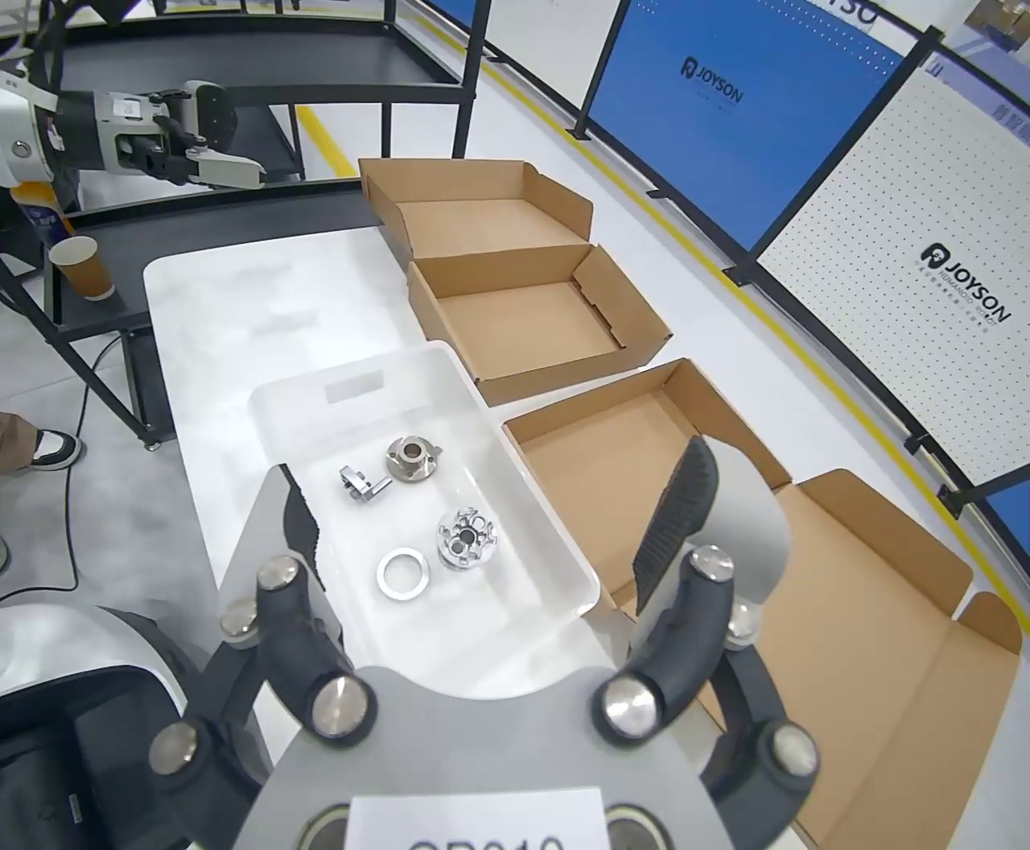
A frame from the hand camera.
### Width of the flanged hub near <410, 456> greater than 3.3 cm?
Yes.

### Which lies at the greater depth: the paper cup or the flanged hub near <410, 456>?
paper cup

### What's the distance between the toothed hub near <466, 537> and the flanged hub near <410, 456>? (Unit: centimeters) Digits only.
11

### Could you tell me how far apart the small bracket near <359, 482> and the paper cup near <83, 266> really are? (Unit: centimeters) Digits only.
70

